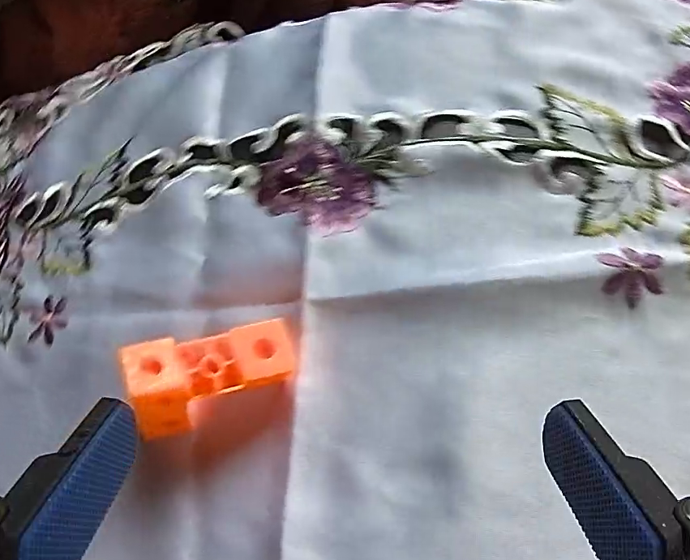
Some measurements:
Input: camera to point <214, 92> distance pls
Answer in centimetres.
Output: approx. 27.9 cm
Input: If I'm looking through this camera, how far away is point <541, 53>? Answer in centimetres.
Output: approx. 24.3 cm
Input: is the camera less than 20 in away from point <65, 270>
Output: yes
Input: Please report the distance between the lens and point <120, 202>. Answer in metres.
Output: approx. 0.249 m
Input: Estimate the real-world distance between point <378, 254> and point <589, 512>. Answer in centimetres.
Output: approx. 13.6 cm
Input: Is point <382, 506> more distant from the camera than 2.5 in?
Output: yes
